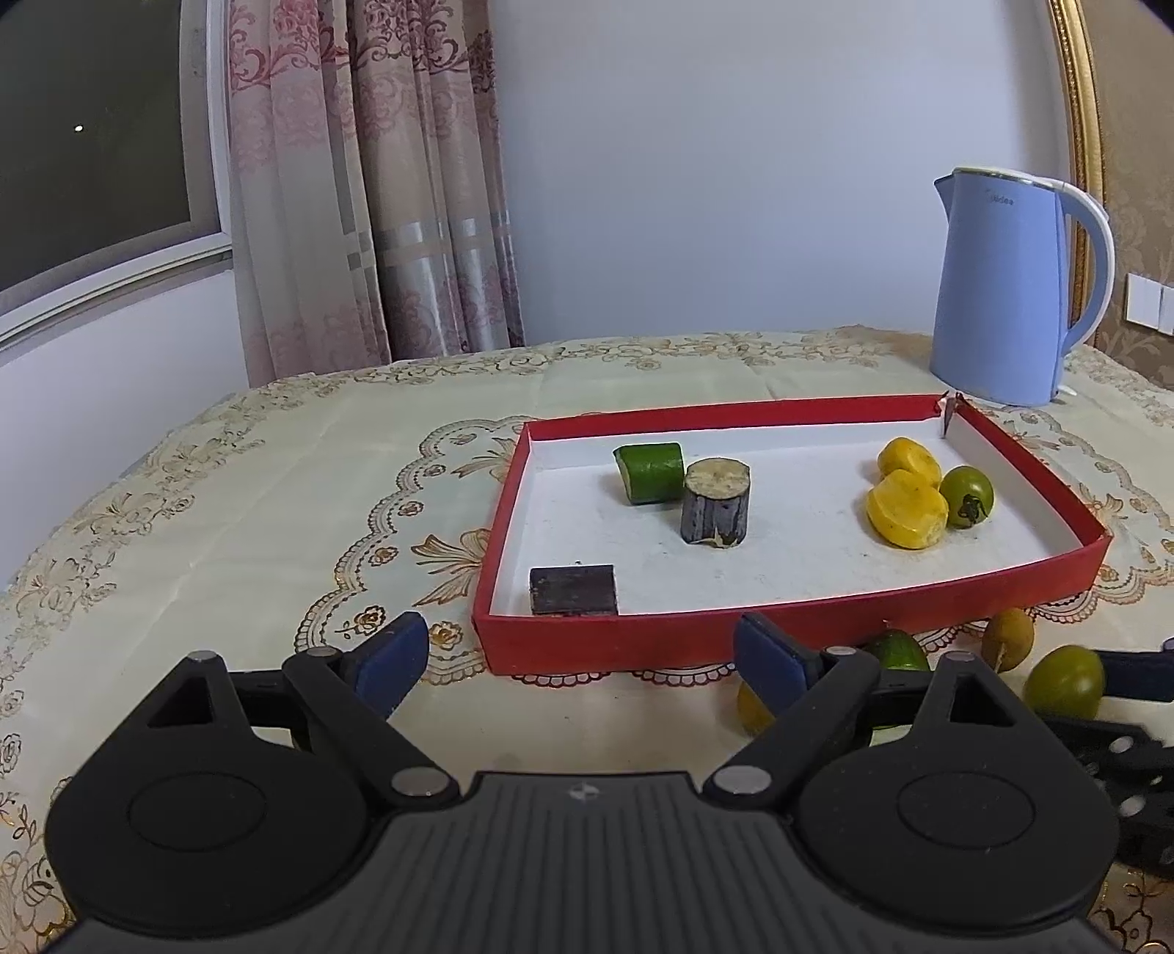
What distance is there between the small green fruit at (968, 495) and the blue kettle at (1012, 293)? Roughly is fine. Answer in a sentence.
The distance is about 30 centimeters.

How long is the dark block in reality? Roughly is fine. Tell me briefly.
3 centimeters or so.

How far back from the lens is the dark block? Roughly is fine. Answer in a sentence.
I'd say 21 centimeters.

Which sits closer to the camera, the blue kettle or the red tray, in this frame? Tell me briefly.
The red tray.

